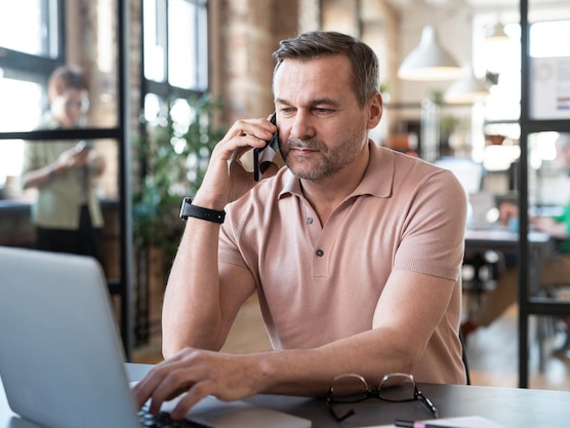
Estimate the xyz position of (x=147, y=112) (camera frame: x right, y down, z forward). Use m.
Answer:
(-0.98, -0.72, 6.03)

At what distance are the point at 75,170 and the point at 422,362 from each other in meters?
2.63

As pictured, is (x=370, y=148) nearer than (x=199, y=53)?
Yes

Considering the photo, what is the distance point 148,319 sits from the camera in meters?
5.59

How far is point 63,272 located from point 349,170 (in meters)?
0.99

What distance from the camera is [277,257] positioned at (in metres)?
1.89

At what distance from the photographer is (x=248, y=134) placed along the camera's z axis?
188cm

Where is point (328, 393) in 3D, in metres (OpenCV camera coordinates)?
(0.07, 0.29, 1.39)

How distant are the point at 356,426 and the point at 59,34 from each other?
12.9 feet

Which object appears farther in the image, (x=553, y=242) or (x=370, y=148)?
(x=553, y=242)

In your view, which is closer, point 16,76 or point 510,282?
point 16,76

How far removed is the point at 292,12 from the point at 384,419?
758cm

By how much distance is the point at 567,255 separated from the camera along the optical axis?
3367mm

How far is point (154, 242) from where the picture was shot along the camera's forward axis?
217 inches

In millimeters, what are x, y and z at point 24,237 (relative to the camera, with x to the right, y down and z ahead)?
(-1254, 113, 4093)

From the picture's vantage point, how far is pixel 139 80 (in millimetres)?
5949

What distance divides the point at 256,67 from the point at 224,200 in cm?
606

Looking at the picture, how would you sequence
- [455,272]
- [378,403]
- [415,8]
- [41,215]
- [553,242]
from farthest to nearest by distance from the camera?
[415,8] > [41,215] > [553,242] > [455,272] > [378,403]

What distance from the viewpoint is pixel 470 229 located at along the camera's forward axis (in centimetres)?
560

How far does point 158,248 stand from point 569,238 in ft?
10.5

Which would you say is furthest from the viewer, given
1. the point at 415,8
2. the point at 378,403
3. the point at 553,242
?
the point at 415,8

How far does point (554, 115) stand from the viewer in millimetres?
3260

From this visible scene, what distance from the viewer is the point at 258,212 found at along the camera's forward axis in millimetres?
1955
